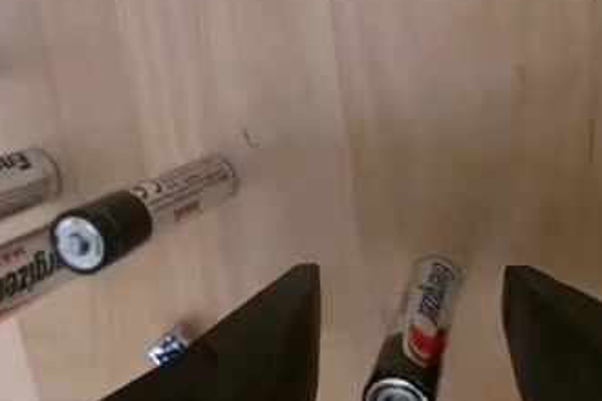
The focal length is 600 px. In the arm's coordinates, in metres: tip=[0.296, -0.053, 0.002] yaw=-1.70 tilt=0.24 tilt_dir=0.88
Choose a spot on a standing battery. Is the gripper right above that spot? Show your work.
Standing battery: at (410, 350)
Going straight down, the gripper lands at: (423, 294)
Gap right in the picture ~ 0.001 m
Gap up in the picture ~ 0.002 m
Picture right, in the arm's axes = (cos(yaw), sin(yaw)) = (cos(-1.70), sin(-1.70)) = (-0.129, -0.992)
Picture up, in the arm's axes = (-sin(yaw), cos(yaw)) = (0.992, -0.129)
Move = gap right * picture right + gap up * picture up = 0.001 * (-0.129, -0.992) + 0.002 * (0.992, -0.129) = (0.002, -0.001) m
Goal = tip + move = (0.296, -0.053) + (0.002, -0.001) = (0.298, -0.054) m
Distance to move = sqrt(0.002**2 + (-0.001)**2) = 0.002 m
Lined up (within 0.02 m)? 0.002 < 0.02, so yes
